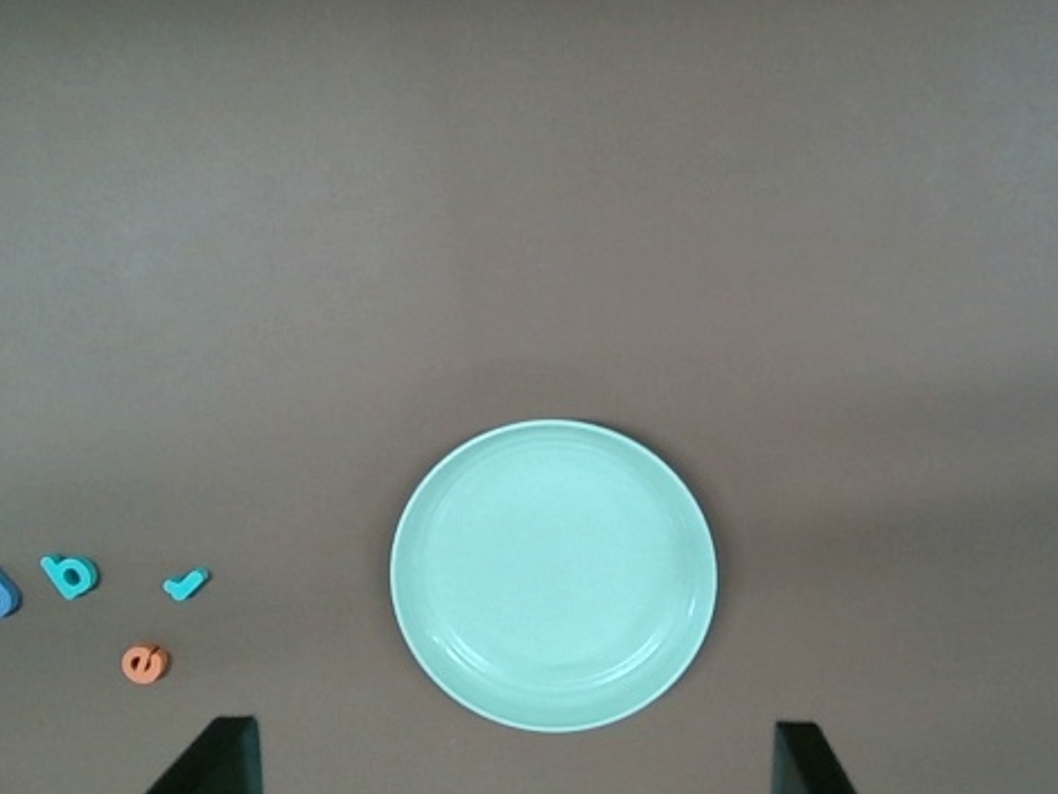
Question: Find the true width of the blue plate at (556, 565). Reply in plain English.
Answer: My estimate is 19.8 cm.

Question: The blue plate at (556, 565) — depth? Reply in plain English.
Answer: I'd say 55.2 cm.

